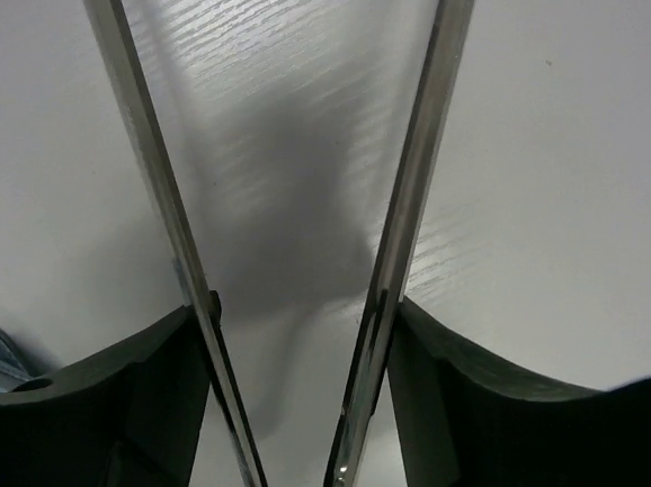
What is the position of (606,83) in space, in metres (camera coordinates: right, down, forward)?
(0.095, -0.054, 0.151)

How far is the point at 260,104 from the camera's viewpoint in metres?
0.138

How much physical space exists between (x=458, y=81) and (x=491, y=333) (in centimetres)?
9.7

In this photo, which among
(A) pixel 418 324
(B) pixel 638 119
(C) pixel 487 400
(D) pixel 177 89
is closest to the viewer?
(C) pixel 487 400

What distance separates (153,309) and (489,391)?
0.122m

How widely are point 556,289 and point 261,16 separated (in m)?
0.146

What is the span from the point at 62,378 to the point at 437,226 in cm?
12.3

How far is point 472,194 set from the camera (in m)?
0.157

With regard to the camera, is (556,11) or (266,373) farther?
(266,373)

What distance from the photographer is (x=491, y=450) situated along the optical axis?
61mm

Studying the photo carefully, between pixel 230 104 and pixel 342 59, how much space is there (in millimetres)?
37

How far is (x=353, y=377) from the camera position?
0.573 feet

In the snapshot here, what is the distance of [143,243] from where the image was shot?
0.147 m

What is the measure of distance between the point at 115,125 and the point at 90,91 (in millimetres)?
11

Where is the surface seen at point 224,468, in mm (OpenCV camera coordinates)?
(-41, 92, 180)

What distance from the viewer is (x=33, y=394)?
0.066 metres

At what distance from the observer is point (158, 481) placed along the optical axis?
94 mm

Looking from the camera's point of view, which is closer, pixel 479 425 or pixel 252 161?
pixel 479 425

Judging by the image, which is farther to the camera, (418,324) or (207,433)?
(207,433)

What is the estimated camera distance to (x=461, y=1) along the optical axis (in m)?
0.136

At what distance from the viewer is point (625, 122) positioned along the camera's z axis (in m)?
0.157

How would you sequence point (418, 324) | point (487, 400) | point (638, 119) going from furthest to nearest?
point (638, 119) > point (418, 324) > point (487, 400)

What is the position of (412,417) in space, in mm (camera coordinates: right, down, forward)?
(22, 43, 110)
